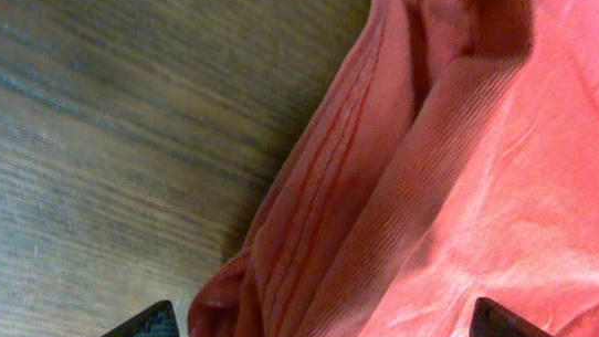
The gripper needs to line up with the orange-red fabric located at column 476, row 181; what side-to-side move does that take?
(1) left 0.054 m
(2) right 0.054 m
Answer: (2)
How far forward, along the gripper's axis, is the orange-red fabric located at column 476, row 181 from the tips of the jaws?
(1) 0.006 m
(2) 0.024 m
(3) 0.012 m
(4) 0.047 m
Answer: (4)
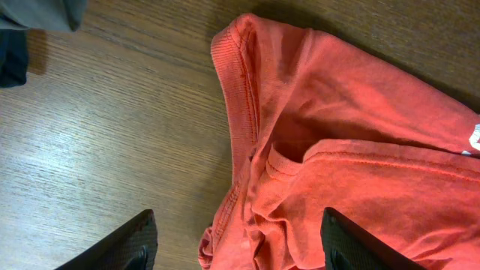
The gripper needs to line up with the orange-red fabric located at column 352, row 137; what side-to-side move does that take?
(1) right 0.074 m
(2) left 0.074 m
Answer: (1)
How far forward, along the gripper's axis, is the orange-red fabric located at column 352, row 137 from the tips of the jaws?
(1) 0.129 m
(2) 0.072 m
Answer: (2)
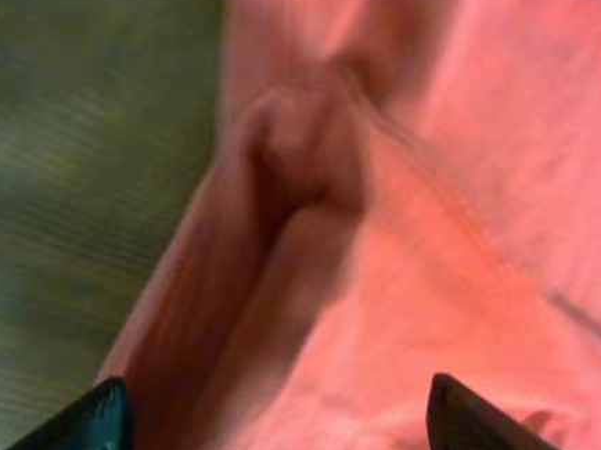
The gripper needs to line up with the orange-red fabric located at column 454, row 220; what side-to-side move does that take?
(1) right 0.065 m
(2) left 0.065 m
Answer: (1)
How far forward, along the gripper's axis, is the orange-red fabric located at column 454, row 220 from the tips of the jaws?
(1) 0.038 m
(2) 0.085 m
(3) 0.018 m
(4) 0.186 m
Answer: (2)
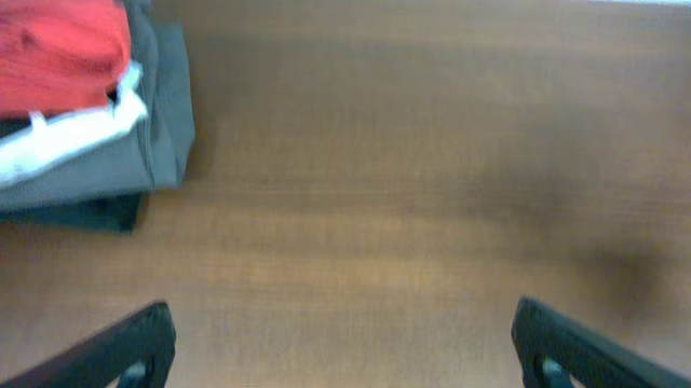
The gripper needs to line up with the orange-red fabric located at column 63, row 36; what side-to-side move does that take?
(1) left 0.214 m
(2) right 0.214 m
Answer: (1)
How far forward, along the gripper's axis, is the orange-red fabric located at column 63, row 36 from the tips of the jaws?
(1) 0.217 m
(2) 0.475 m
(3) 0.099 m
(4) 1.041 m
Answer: (1)
